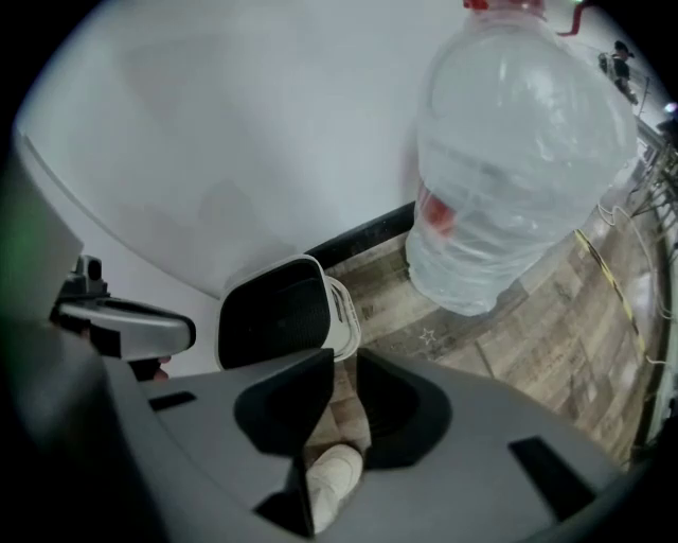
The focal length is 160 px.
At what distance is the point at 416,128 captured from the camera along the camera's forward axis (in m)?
0.236

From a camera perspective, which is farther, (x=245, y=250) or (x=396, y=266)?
(x=396, y=266)

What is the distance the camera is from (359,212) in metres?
0.373

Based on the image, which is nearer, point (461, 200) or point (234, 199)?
point (461, 200)

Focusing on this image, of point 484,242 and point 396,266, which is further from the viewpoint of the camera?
point 396,266

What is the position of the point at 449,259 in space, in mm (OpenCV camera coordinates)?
(171, -20, 233)

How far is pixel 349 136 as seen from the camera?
22.8cm

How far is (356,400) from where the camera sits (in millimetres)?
302

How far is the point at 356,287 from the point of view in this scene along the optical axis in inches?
17.17

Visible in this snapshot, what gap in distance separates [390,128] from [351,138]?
0.079 meters

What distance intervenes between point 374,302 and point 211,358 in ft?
1.514

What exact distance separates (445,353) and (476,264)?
0.222 meters

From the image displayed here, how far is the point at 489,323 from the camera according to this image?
29.0 centimetres

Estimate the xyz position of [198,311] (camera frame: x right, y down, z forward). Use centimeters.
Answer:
(-39.4, 10.8, 33.9)

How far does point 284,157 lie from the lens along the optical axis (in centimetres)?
22.6

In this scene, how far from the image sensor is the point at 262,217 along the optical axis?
0.299m

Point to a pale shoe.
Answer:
(331, 472)

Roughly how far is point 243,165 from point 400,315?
44.4 centimetres
